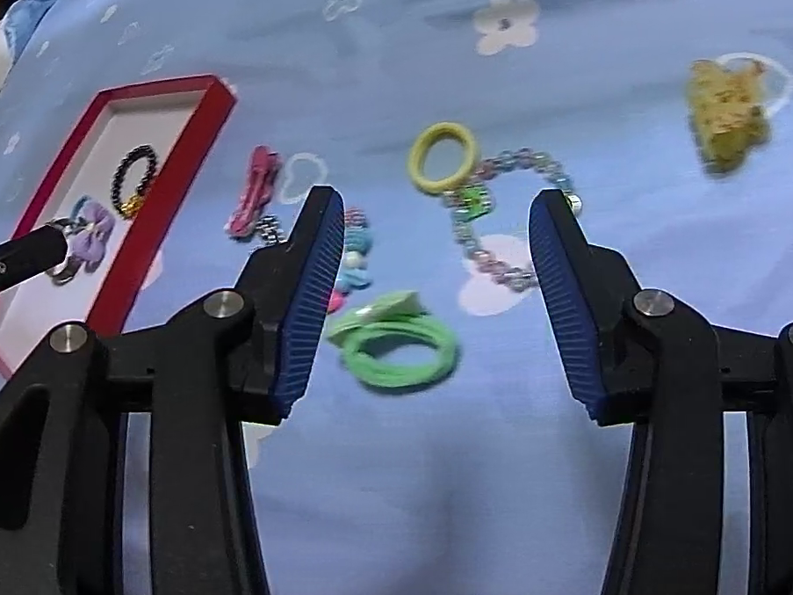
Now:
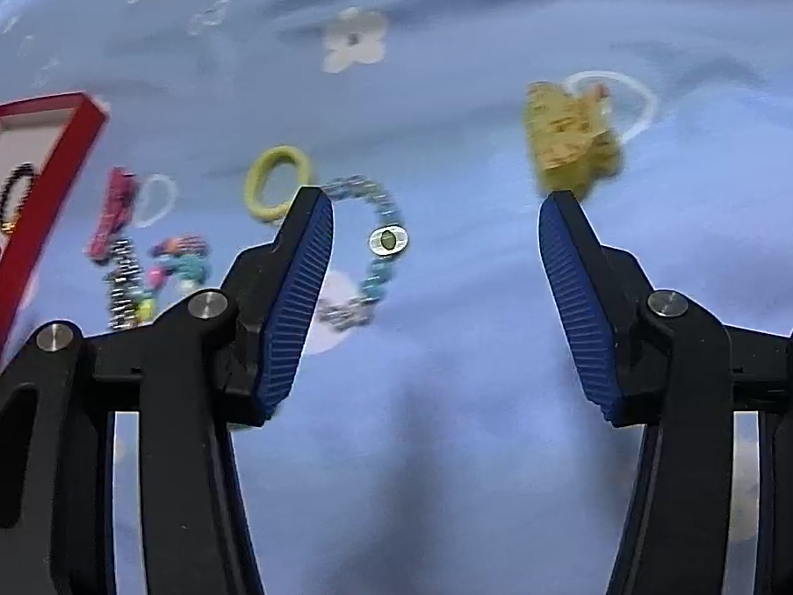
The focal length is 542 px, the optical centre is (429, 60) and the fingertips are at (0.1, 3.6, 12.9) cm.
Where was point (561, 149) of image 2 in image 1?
[728, 117]
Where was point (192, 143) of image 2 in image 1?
[340, 123]
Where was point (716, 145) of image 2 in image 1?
out of view
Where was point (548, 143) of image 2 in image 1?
[716, 112]
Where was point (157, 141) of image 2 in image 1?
[299, 122]
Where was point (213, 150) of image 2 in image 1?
[365, 129]
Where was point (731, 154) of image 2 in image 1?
out of view
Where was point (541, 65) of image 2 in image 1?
[692, 48]
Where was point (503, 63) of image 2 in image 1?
[656, 46]
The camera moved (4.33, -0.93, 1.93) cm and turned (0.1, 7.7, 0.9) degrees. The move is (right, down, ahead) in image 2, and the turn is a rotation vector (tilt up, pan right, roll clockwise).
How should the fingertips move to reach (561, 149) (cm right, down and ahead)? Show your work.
Match in image 1: (728, 117)
Lens distortion: too large to triangulate
Estimated depth ≈ 17.9 cm
Right of the camera ≈ 4.5 cm
Down from the camera ≈ 3.0 cm
From the fingertips = (right, down, depth) - fingertips = (4.5, 3.0, 17.9) - (0.1, 3.6, 12.9) = (4.4, -0.6, 5.0) cm
Would closing now pinch that exact spot? no
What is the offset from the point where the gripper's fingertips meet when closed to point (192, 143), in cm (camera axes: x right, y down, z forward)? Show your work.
Match in image 1: (340, 123)
Lens distortion: too large to triangulate
Estimated depth ≈ 29.3 cm
Right of the camera ≈ -13.9 cm
Down from the camera ≈ 4.9 cm
From the fingertips = (right, down, depth) - fingertips = (-13.9, 4.9, 29.3) - (0.1, 3.6, 12.9) = (-14.0, 1.3, 16.4) cm
Would closing now pinch that exact spot? no
